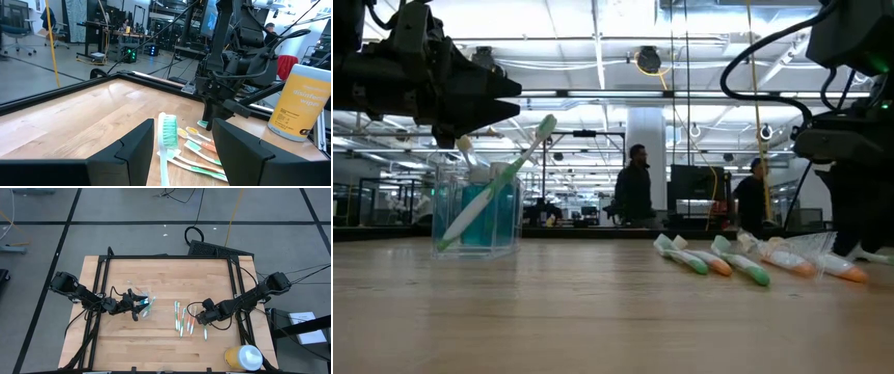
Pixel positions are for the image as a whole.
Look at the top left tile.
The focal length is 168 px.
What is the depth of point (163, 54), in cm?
593.3
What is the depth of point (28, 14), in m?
4.28
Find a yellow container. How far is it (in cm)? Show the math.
Pixel: (299, 100)
Opposite edges: (286, 138), (317, 68)
Size in the image = √((317 - 286)² + (138 - 68)²) = 77 px
Real size ≈ 20.8 cm
Distance = focal length × real size / size in the image = 168 × 20.8 / 77 = 45.4 cm
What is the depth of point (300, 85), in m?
0.46
